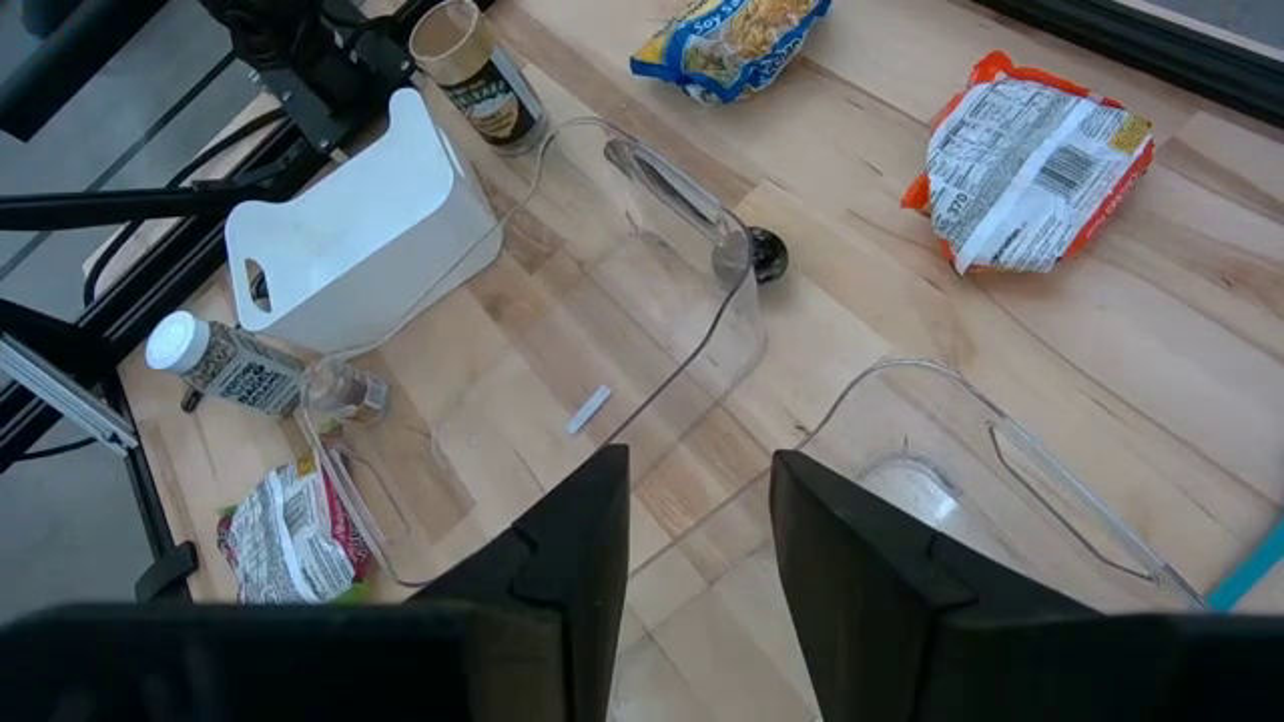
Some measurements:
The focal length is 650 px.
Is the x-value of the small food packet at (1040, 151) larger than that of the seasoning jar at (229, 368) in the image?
yes
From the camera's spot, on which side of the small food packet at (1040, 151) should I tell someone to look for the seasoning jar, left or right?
left
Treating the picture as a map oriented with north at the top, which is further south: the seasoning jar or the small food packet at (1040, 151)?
the seasoning jar
